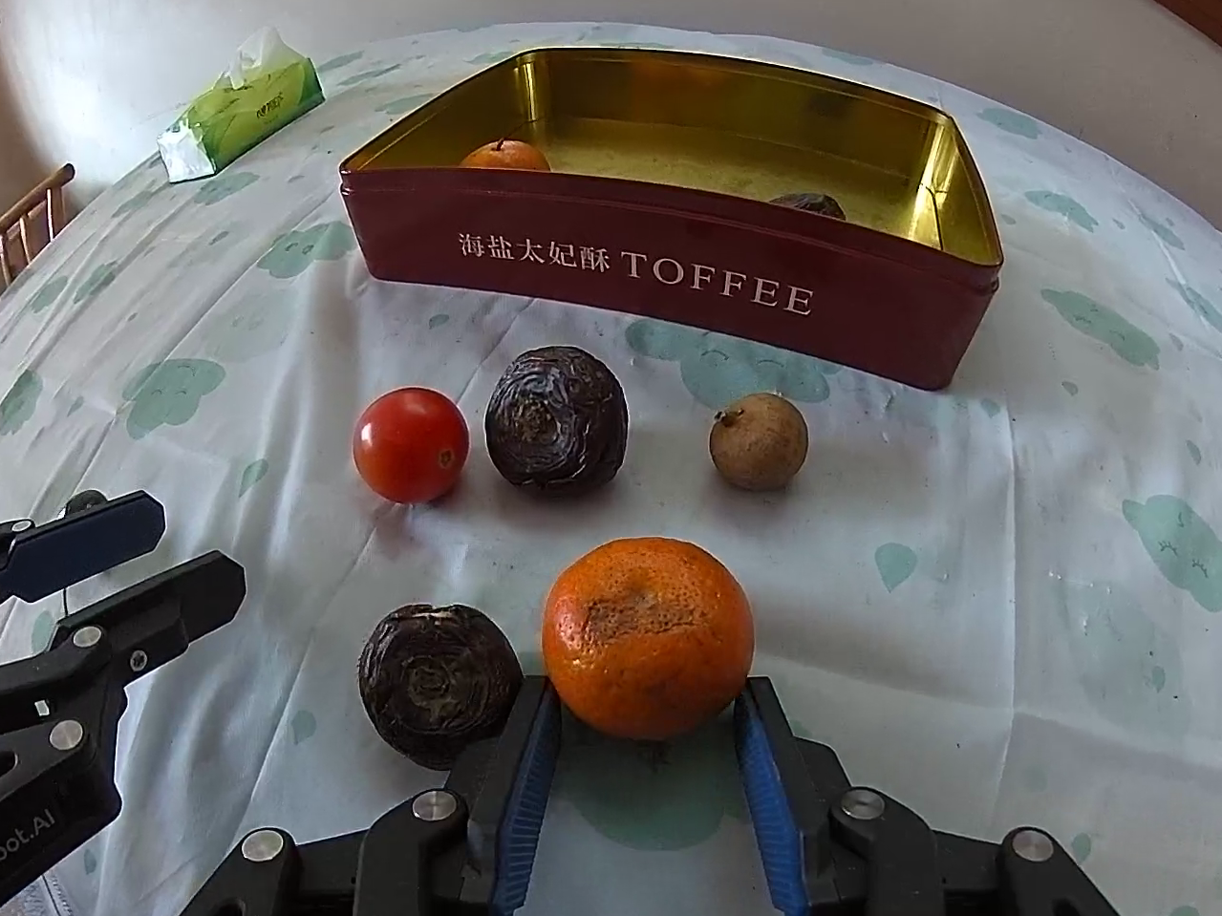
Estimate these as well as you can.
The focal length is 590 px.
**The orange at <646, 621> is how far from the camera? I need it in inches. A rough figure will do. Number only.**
4

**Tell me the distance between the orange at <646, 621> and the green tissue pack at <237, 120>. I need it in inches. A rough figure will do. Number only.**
20

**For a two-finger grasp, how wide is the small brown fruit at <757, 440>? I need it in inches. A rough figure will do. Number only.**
1

